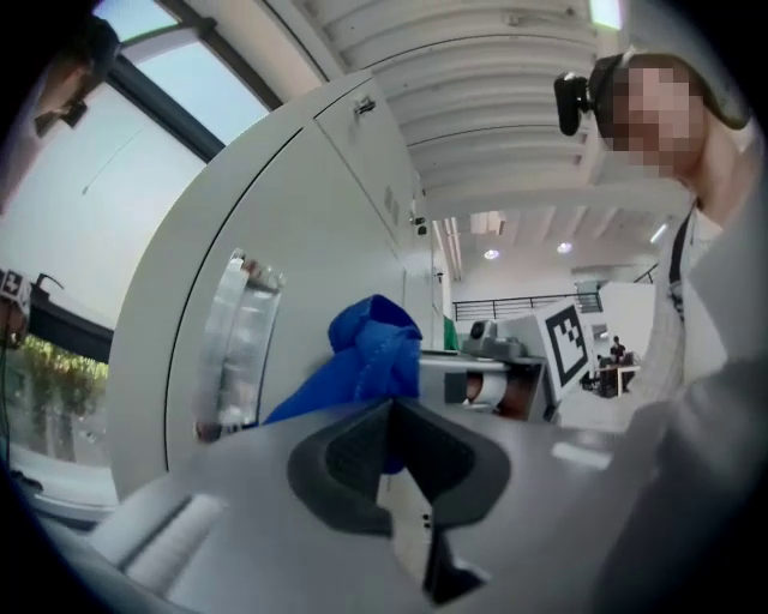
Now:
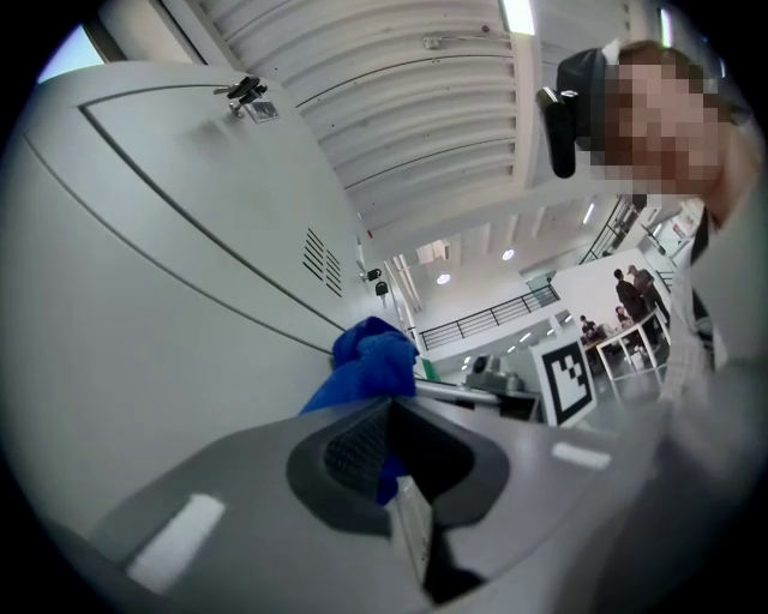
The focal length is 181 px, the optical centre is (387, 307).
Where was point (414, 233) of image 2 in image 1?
[471, 198]
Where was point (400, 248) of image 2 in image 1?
[453, 211]
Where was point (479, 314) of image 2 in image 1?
[517, 300]
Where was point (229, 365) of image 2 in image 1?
[362, 228]
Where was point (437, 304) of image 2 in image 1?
[478, 278]
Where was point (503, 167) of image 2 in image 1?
[571, 155]
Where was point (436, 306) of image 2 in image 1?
[476, 280]
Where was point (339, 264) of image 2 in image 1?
[399, 209]
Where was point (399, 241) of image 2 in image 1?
[453, 203]
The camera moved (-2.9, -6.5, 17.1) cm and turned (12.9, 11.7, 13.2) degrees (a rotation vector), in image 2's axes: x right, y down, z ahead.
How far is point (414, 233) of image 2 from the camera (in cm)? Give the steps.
In image 1: (471, 198)
Lens distortion: too large to triangulate
Estimated depth ~ 165.6 cm
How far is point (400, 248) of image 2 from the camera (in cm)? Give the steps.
In image 1: (453, 211)
Lens distortion: too large to triangulate
Estimated depth ~ 178.1 cm
